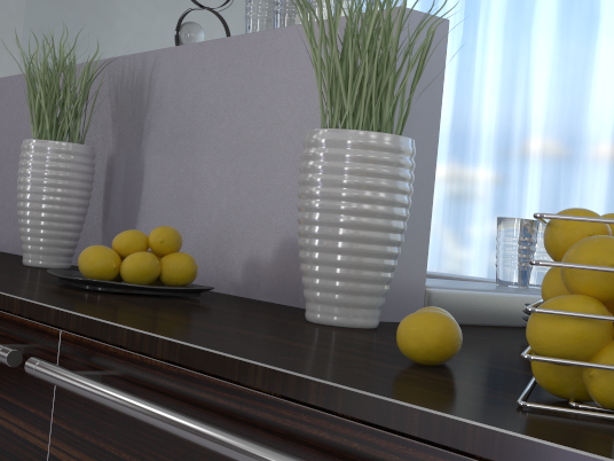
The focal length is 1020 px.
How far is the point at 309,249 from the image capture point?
50.8 inches

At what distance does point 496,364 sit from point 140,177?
3.62 feet

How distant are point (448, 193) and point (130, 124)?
3.48 meters

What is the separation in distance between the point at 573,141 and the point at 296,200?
3461 millimetres

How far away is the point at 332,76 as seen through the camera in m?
1.29

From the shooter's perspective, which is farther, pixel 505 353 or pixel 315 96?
pixel 315 96

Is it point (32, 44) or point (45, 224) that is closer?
point (45, 224)

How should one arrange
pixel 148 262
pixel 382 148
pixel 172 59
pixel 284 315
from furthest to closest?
pixel 172 59 > pixel 148 262 > pixel 284 315 > pixel 382 148

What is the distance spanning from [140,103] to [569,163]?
3.20 m

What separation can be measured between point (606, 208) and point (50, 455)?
12.5ft

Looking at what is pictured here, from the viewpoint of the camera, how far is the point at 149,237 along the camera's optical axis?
153 centimetres

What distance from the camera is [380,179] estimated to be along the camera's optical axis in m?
1.26

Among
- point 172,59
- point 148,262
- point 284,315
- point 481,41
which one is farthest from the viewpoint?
point 481,41

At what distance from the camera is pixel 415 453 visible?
2.30ft

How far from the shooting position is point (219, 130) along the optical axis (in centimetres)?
177

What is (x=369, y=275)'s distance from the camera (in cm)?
127

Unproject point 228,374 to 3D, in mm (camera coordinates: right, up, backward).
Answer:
(-68, -124, -877)

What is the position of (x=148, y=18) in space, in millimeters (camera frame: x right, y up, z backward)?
(-946, 1261, -5984)

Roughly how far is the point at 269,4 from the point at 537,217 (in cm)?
111

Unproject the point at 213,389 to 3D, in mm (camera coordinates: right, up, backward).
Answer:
(-82, -139, -894)

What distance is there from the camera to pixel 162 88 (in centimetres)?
194

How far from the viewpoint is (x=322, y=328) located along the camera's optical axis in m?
1.23

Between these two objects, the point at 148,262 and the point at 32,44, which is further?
the point at 32,44
